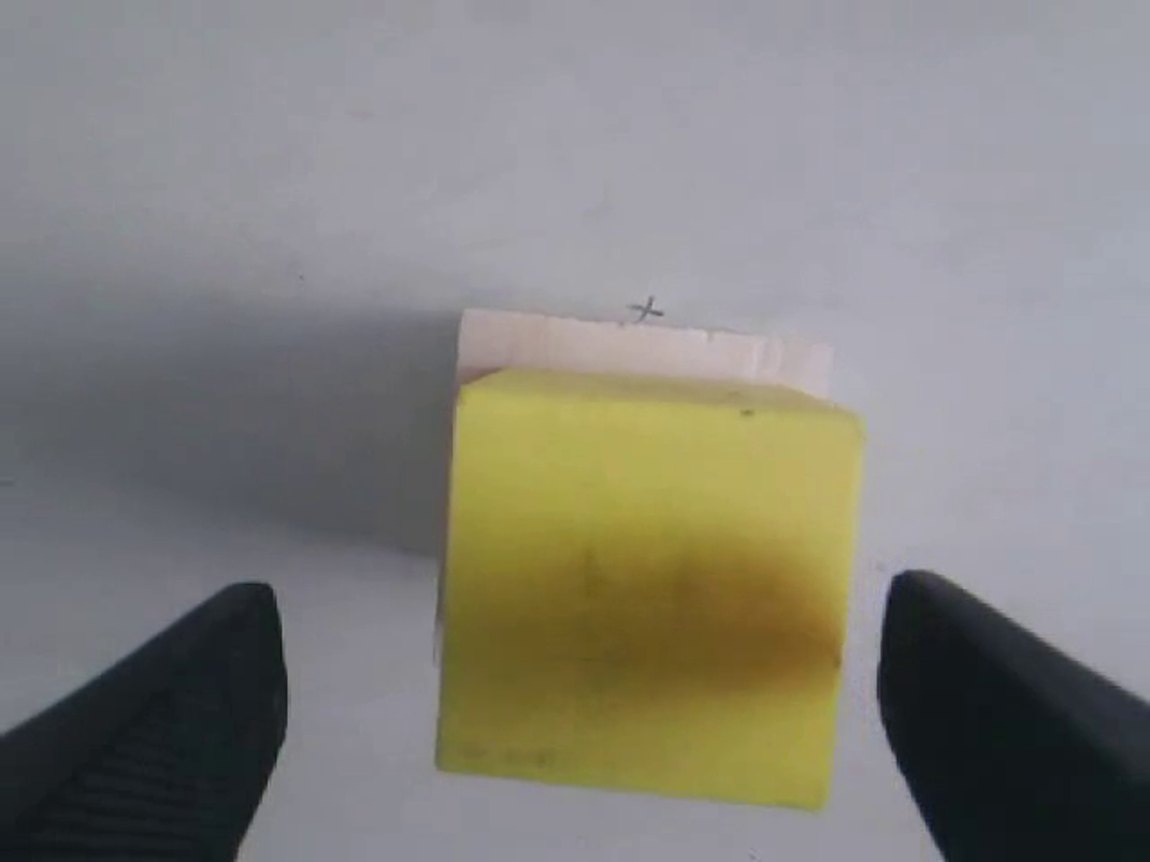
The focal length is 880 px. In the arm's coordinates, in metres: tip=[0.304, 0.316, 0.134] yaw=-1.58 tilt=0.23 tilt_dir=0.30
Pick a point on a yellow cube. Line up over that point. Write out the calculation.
Yellow cube: at (653, 539)
Where the gripper would land: (586, 615)
Error right in the image ≈ 0.009 m
Error up in the image ≈ 0.012 m
Image right, in the arm's axes = (cos(yaw), sin(yaw)) = (cos(-1.58), sin(-1.58)) = (-0.009, -1.000)
Image up, in the arm's axes = (-sin(yaw), cos(yaw)) = (1.000, -0.009)
Move = error right × image right + error up × image up = 0.009 × (-0.009, -1.000) + 0.012 × (1.000, -0.009) = (0.012, -0.009) m
Target = tip + move = (0.304, 0.316) + (0.012, -0.009) = (0.316, 0.307) m
Distance to move = √(0.012² + (-0.009)²) = 0.015 m
Already lined up (within 0.02 m)? 0.015 < 0.02, so yes
